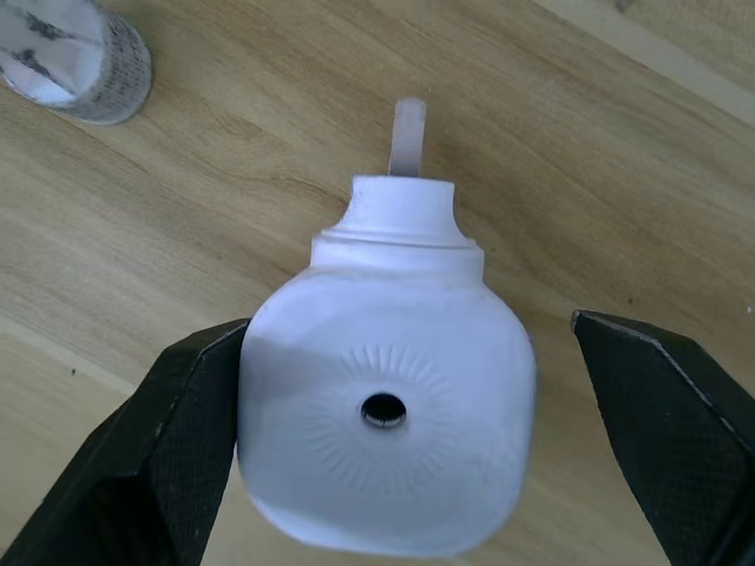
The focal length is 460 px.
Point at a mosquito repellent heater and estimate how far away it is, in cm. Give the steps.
Position in the image: (385, 441)
Opposite edges: (253, 320), (525, 333)
Size in pixels = √((525 - 253)² + (333 - 320)²) = 272 px
True size ≈ 5.0 cm
Depth = focal length × true size / size in pixels = 460 × 5.0 / 272 = 8.5 cm
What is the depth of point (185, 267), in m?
0.120
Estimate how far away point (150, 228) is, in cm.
11.9
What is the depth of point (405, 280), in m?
0.079
